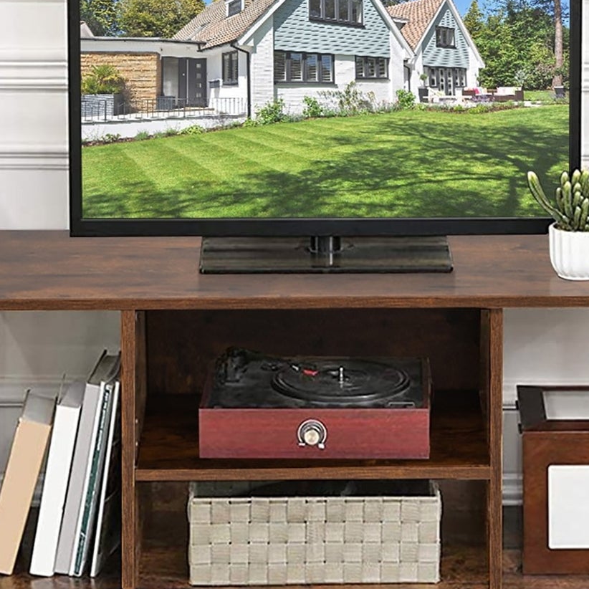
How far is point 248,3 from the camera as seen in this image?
3.18 m

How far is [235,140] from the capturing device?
322cm

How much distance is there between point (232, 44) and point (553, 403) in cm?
81

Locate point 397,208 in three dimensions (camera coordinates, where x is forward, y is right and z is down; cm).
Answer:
(324, 17, -14)

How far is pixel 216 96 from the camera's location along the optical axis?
126 inches

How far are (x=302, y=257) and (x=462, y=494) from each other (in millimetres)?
588

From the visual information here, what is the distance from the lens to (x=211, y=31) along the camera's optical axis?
3192mm

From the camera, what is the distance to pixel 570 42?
3.17 m

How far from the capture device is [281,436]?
10.2ft

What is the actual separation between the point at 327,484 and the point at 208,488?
0.20 m

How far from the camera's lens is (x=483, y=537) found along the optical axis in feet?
11.0

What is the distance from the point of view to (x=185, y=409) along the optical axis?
11.2ft

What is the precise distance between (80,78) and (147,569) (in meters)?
0.81

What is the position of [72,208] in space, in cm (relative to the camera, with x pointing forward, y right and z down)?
(322, -36, -14)

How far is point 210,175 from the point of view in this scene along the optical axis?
127 inches

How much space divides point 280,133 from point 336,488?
59cm

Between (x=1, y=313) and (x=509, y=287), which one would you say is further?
(x=1, y=313)

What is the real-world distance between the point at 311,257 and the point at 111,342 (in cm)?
53

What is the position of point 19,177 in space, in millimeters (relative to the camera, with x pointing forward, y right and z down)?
(3528, -492, -211)
